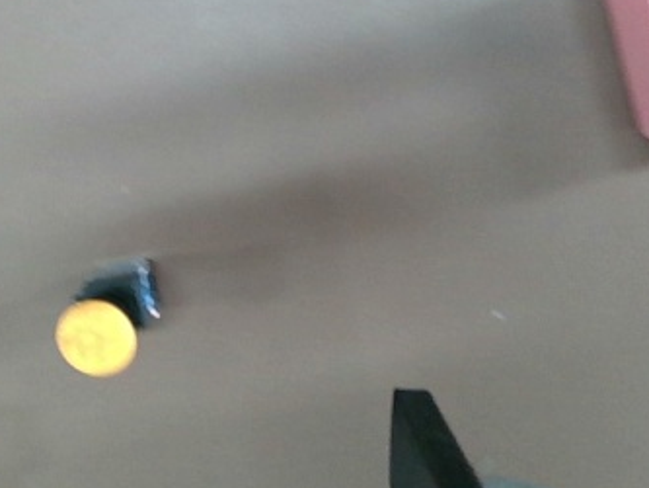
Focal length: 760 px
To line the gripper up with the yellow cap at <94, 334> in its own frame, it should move 5.4 cm left and 6.6 cm down.
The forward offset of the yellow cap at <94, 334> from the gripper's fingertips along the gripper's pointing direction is 21.1 cm.
